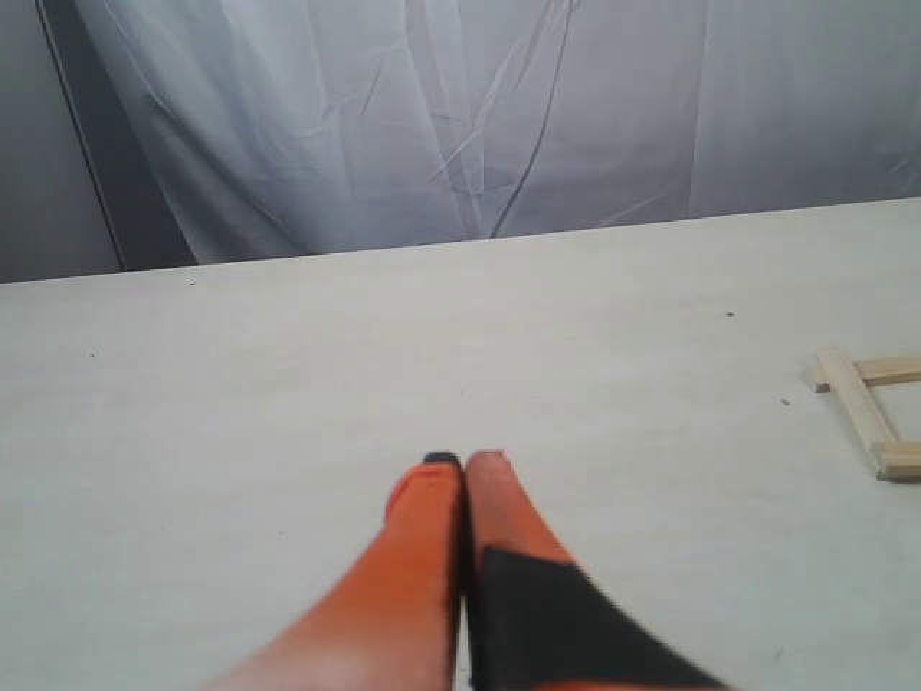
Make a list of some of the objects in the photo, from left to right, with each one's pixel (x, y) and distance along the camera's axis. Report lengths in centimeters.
gray plastic sheet: [272, 128], 82.1 cm
wooden frame: [835, 372], 44.8 cm

